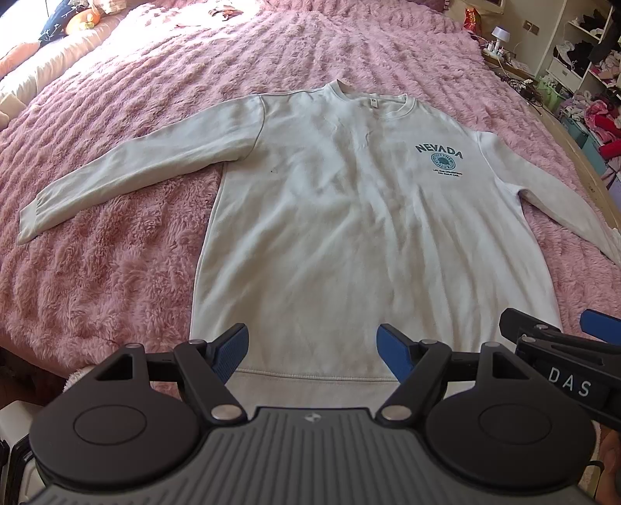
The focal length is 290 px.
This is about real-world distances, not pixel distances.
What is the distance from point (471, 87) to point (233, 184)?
32.73 inches

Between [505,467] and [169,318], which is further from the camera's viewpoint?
[169,318]

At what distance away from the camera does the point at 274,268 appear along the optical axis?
0.316 m

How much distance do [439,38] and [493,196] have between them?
4.135 feet

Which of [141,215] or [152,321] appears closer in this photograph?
[152,321]

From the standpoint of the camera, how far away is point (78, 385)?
5.6 centimetres

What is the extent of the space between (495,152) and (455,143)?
9.7cm

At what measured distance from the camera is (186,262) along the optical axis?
30.8 cm

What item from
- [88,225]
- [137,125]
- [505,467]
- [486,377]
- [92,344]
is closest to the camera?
[505,467]

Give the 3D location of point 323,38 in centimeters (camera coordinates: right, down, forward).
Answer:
(4.0, -78.9, 81.7)

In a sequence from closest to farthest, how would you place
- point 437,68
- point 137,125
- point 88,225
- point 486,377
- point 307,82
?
1. point 486,377
2. point 88,225
3. point 137,125
4. point 307,82
5. point 437,68

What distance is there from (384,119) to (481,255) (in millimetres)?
316

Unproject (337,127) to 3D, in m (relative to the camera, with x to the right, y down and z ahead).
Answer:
(0.044, -0.224, 0.460)

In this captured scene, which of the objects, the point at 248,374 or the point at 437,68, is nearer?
the point at 248,374

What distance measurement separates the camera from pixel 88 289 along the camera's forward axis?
0.906ft

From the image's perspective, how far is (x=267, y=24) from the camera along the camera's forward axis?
90.4 centimetres

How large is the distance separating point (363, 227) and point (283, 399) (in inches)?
8.68

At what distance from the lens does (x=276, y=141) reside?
0.428 m

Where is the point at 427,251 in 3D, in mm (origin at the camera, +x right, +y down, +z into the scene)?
(146, -9, 347)

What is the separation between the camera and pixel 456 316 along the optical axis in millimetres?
310

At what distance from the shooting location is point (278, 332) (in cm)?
28.1

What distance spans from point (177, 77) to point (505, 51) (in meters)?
1.738

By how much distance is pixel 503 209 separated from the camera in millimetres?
399
